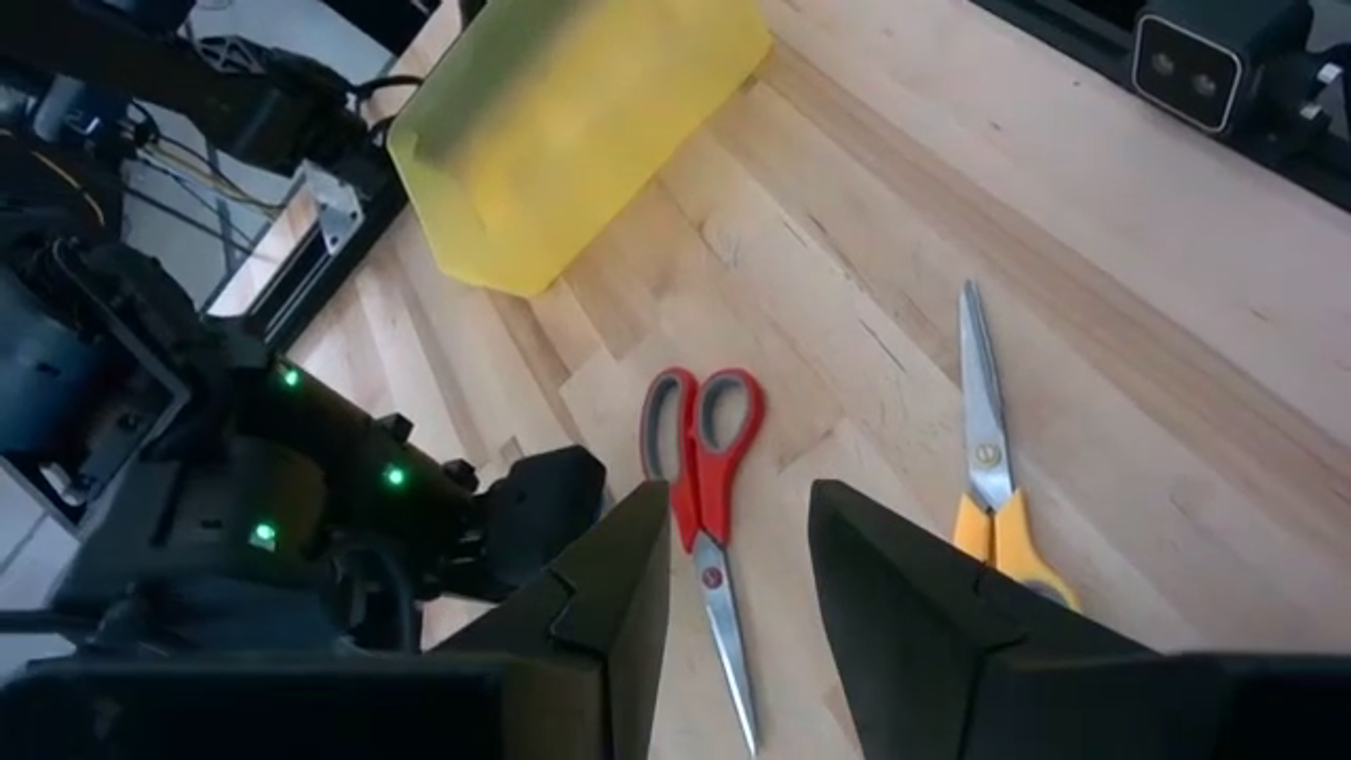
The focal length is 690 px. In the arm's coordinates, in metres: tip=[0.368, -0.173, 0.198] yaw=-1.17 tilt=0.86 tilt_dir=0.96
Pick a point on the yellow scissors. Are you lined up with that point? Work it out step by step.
Yellow scissors: pixel (993, 535)
Spot straight below the gripper: (984, 583)
Offset right in the picture ≈ 0.007 m
Offset up in the picture ≈ 0.017 m
Picture right, in the arm's axes = (cos(yaw), sin(yaw)) = (cos(-1.17), sin(-1.17)) = (0.390, -0.921)
Picture up, in the arm's axes = (-sin(yaw), cos(yaw)) = (0.921, 0.390)
Move = offset right * picture right + offset up * picture up = 0.007 * (0.390, -0.921) + 0.017 * (0.921, 0.390) = (0.018, 0.000) m
Target = tip + move = (0.368, -0.173) + (0.018, 0.000) = (0.386, -0.173) m
Distance to move = sqrt(0.018^2 + 0.000^2) = 0.018 m
Lined up (within 0.02 m)? 0.018 < 0.02, so yes
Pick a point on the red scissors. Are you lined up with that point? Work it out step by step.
Red scissors: pixel (701, 478)
Spot straight below the gripper: (984, 583)
Offset right in the picture ≈ -0.128 m
Offset up in the picture ≈ 0.057 m
Picture right, in the arm's axes = (cos(yaw), sin(yaw)) = (cos(-1.17), sin(-1.17)) = (0.390, -0.921)
Picture up, in the arm's axes = (-sin(yaw), cos(yaw)) = (0.921, 0.390)
Move = offset right * picture right + offset up * picture up = -0.128 * (0.390, -0.921) + 0.057 * (0.921, 0.390) = (0.003, 0.140) m
Target = tip + move = (0.368, -0.173) + (0.003, 0.140) = (0.371, -0.033) m
Distance to move = sqrt(0.003^2 + 0.140^2) = 0.140 m
Lined up (within 0.02 m)? 0.140 >= 0.02, so no
